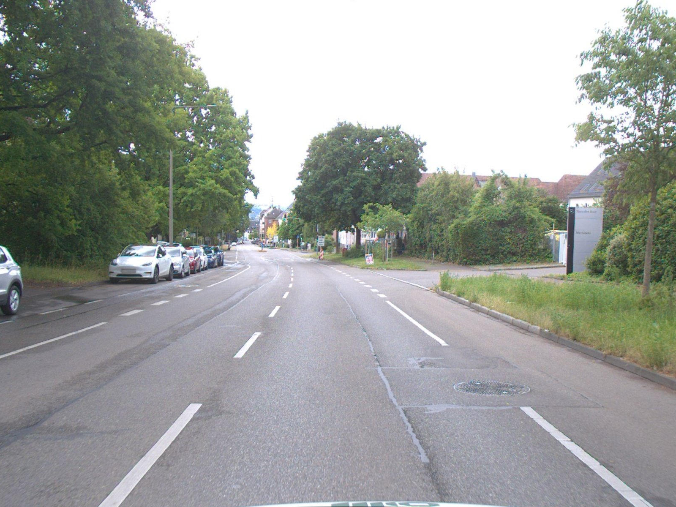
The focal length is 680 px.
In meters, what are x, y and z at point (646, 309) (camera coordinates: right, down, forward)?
(5.51, 0.95, 12.12)

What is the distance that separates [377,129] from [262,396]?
66567mm

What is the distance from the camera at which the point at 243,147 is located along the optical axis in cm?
6028

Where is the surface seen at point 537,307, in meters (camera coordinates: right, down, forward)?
(4.08, 1.05, 13.89)

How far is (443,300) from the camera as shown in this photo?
68.6 ft

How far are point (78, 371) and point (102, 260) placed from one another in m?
24.5

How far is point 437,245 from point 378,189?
707 inches

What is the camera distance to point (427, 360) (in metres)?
9.77

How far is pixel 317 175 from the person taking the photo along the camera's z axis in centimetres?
7040

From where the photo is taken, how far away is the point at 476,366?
29.9 feet

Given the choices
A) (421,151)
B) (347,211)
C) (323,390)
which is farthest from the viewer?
(421,151)

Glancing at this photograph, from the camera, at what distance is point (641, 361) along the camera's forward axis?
900cm

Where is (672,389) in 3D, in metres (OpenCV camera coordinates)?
(3.81, 1.48, 7.70)

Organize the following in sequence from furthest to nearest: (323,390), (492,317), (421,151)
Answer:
(421,151) → (492,317) → (323,390)

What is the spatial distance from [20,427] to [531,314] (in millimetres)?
10494

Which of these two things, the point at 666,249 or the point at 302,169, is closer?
the point at 666,249

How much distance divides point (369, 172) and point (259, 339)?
63.4 m

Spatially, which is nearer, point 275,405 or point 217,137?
point 275,405

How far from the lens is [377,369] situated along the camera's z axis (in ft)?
29.2

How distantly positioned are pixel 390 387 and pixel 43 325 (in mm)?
8756

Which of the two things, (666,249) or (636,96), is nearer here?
(636,96)

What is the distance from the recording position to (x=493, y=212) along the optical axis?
47673 millimetres

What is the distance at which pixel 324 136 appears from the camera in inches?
2969
